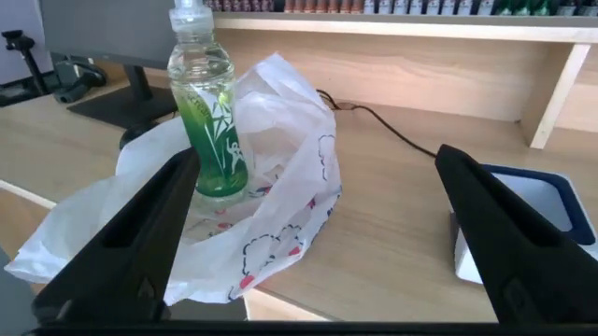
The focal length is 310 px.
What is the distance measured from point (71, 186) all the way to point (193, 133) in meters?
0.26

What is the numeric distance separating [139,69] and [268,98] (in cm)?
40.2

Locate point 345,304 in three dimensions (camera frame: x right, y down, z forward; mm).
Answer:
(42, 119, 264)

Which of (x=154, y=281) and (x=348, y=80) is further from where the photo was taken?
(x=348, y=80)

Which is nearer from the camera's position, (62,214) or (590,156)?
(62,214)

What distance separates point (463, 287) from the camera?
0.27 meters

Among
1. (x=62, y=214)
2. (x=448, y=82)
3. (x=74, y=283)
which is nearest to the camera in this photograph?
(x=74, y=283)

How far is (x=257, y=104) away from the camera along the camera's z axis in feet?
1.45

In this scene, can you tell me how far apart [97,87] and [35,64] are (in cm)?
35.8

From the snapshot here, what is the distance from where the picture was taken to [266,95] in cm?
42.9

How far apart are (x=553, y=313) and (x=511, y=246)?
0.02m

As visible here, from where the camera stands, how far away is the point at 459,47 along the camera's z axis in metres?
0.53

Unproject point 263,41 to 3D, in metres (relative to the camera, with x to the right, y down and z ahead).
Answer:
(-0.073, -0.280, 0.678)

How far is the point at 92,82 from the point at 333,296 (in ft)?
2.72

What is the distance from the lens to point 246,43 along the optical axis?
2.291 feet

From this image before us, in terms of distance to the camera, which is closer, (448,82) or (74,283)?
(74,283)

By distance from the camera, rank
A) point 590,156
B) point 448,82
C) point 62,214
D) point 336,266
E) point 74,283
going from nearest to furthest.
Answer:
point 74,283 → point 62,214 → point 336,266 → point 590,156 → point 448,82

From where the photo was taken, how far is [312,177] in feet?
1.07

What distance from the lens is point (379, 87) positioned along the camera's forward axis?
2.075 feet

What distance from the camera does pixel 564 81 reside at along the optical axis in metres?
0.42

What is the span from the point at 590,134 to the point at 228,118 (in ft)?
1.92

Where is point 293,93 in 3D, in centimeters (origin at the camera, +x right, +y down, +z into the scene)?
(-0.4, -9.8, 40.6)

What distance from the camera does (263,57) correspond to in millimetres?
700
